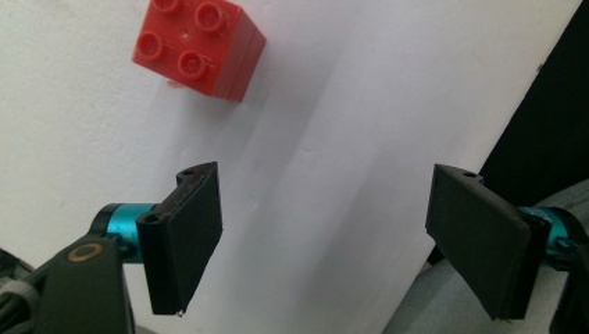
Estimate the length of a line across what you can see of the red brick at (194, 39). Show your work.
Real size ≈ 4.4 cm
Endpoints: (144, 19), (255, 63)
Size in pixels = √((255 − 144)² + (63 − 19)²) = 119 px
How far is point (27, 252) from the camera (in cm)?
16.5
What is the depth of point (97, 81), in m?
0.147
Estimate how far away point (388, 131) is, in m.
0.133
